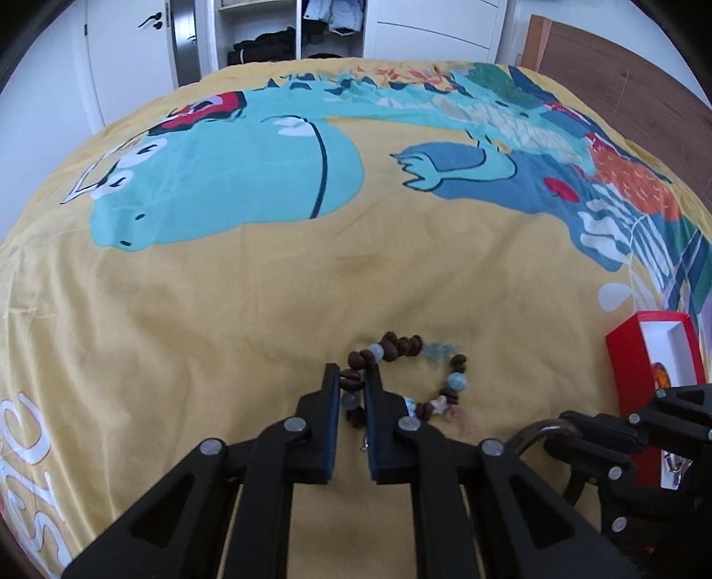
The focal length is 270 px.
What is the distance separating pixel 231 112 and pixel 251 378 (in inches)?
16.61

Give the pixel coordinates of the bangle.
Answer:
(530, 434)

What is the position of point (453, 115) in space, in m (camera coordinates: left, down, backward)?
(-0.168, -0.305, -0.354)

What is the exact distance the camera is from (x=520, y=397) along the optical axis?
129mm

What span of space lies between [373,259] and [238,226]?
3.90 inches

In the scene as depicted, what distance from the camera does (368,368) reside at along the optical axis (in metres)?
0.12

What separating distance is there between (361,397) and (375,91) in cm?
51.9

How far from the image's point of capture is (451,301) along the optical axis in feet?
0.52

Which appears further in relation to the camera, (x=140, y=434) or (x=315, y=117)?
(x=315, y=117)

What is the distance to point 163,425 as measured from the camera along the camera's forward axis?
10.6 centimetres

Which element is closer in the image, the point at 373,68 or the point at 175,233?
the point at 175,233

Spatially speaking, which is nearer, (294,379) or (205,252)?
(294,379)

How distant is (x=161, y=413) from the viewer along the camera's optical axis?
109 mm

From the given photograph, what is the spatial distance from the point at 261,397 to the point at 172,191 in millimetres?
219

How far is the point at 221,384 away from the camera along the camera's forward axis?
12.3 cm

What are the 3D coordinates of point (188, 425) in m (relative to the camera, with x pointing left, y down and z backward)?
(0.082, 0.063, -0.109)

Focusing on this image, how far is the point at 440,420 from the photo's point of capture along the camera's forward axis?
0.12 m

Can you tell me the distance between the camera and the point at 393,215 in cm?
19.4

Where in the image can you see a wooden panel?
[623, 80]

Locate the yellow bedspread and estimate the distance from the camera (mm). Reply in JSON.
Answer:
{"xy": [223, 312], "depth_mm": 142}
